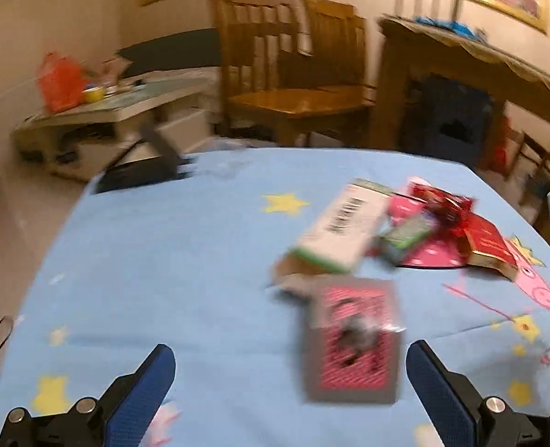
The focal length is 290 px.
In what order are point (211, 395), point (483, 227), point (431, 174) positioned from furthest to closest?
point (431, 174)
point (483, 227)
point (211, 395)

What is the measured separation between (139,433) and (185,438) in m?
0.07

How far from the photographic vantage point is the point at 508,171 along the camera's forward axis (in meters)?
1.63

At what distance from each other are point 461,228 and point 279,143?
644 mm

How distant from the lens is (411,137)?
137.4 centimetres

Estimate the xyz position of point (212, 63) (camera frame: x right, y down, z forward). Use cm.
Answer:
(-57.3, -147.2, 225.8)

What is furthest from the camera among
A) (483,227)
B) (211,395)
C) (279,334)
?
(483,227)

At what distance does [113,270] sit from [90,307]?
4.3cm

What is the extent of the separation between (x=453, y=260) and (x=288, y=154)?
0.27 metres

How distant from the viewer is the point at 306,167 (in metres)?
0.38

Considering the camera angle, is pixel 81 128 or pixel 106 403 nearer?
pixel 106 403

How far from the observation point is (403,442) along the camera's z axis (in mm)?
113

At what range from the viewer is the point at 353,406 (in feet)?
0.44

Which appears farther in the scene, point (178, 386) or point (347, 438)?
point (178, 386)

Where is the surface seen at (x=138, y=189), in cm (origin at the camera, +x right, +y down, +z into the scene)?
(-18.0, -5.0, 34.6)

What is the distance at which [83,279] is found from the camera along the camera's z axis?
21.7 centimetres

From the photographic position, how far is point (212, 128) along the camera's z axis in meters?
1.58

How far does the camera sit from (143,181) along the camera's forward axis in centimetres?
35.2

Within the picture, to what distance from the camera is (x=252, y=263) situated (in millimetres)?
234

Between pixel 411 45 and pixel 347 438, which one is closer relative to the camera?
pixel 347 438

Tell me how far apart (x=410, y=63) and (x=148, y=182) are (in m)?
0.79

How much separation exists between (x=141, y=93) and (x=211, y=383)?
1426 millimetres

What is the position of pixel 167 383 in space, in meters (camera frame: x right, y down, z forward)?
(-0.043, 0.060, 0.092)
